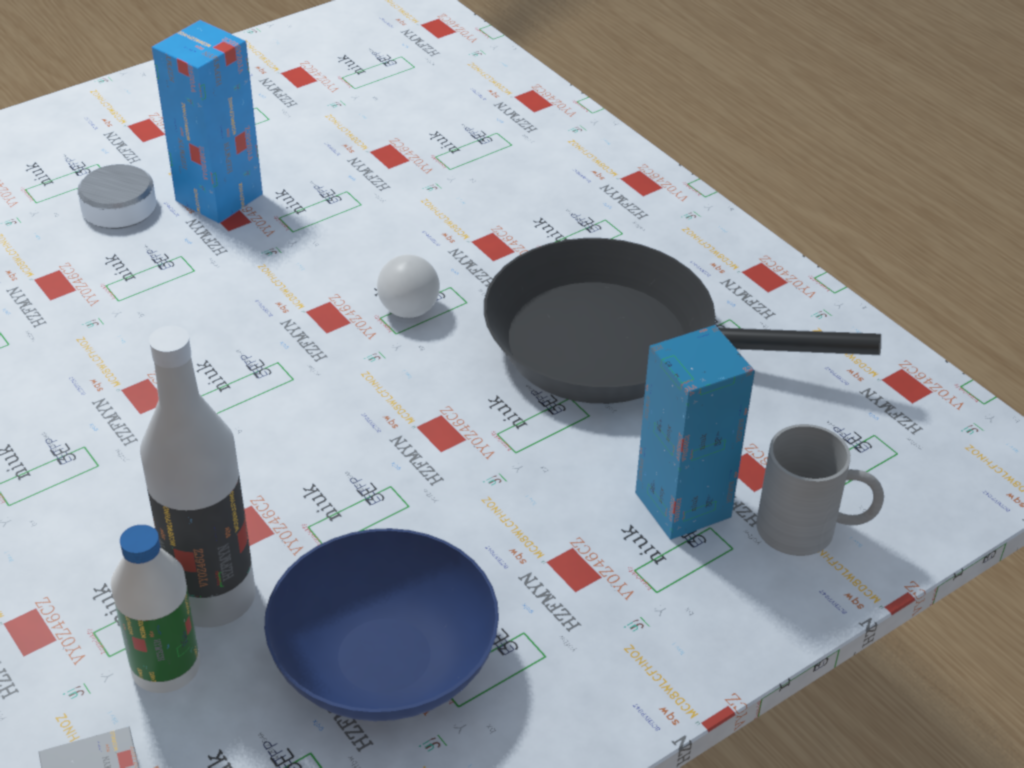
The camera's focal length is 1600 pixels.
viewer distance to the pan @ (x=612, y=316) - 1.71 meters.
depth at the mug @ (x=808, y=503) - 1.42 meters.
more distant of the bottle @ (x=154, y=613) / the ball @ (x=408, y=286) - The ball.
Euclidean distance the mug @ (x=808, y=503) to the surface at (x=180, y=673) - 0.56 meters.
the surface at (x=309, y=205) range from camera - 1.85 meters.
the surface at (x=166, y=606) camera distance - 1.28 meters.
